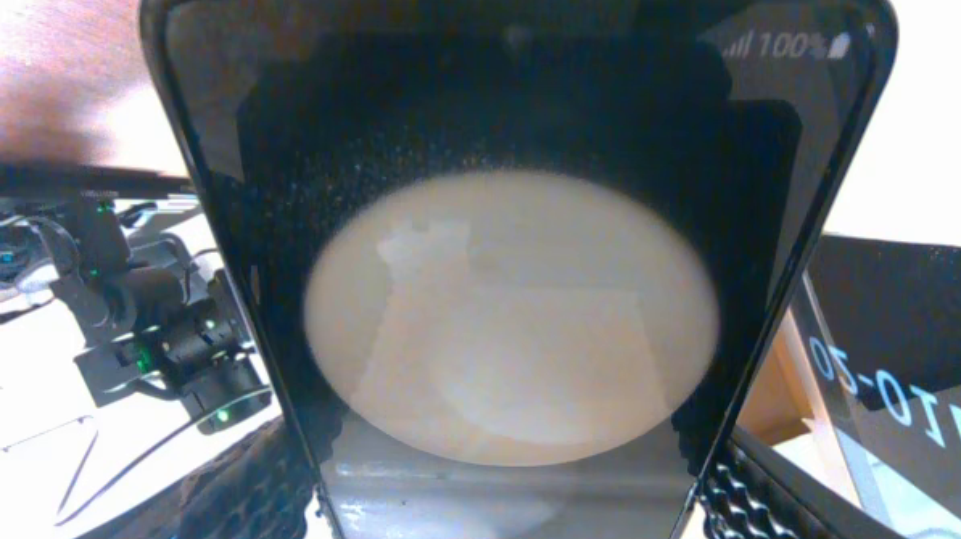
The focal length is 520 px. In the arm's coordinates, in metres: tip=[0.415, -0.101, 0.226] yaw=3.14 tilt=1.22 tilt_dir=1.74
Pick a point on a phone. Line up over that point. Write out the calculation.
Phone: pixel (517, 158)
Going straight down, the gripper lands at: (510, 446)
Offset right in the image: about 0.021 m
Offset up in the image: about 0.033 m
Image right, in the arm's axes = (cos(yaw), sin(yaw)) = (cos(3.14), sin(3.14)) = (-1.000, 0.002)
Image up, in the arm's axes = (-sin(yaw), cos(yaw)) = (-0.002, -1.000)
Move = offset right * image right + offset up * image up = 0.021 * (-1.000, 0.002) + 0.033 * (-0.002, -1.000) = (-0.021, -0.033) m
New position = tip + move = (0.415, -0.101) + (-0.021, -0.033) = (0.394, -0.134) m
Length of the move = sqrt((-0.021)^2 + (-0.033)^2) = 0.039 m
Lined up to begin with (within 0.02 m)? 0.039 >= 0.02, so no
